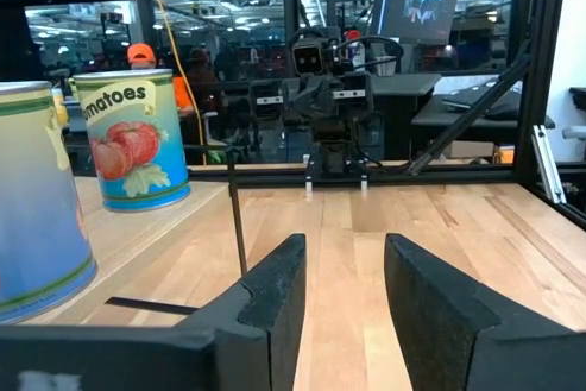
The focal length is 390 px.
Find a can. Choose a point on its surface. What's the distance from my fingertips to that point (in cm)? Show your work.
Where the fingertips would meet: at (343, 248), depth ≈ 11.0 cm
Can: at (128, 107), depth ≈ 26.0 cm
Ahead = object depth - fingertip depth = 26.0 - 11.0 = 15.0 cm
Right of the fingertips ≈ -13.1 cm
Down from the fingertips ≈ -6.9 cm
Straight-line distance = √(ahead² + right² + down²) = √(15.0² + (-13.1)² + (-6.9)²) = 21.1 cm
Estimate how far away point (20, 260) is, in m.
0.16
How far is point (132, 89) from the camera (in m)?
0.26
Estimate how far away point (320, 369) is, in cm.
32.5
